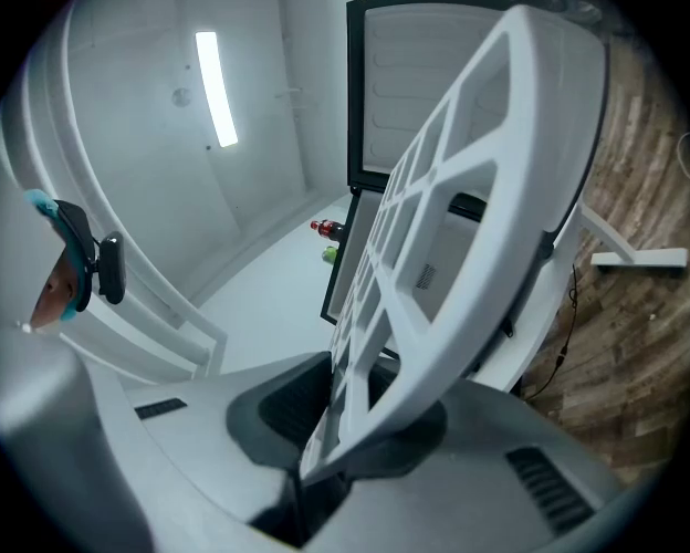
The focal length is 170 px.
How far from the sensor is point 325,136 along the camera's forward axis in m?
1.665

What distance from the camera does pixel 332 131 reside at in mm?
1605

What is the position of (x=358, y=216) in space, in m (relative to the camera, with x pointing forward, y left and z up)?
(0.238, -0.021, 0.089)

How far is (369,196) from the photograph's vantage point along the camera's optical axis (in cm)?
21.7

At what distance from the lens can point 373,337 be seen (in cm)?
6.4

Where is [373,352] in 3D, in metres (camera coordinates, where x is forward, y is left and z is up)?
(0.066, -0.012, -0.032)

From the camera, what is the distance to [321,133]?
164.0 cm

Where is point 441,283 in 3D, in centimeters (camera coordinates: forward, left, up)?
(21.3, -13.4, -1.0)

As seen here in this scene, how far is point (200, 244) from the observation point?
5.242 ft

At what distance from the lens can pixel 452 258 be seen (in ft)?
0.640

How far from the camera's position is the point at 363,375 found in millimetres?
68

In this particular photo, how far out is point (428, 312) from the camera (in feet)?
0.761
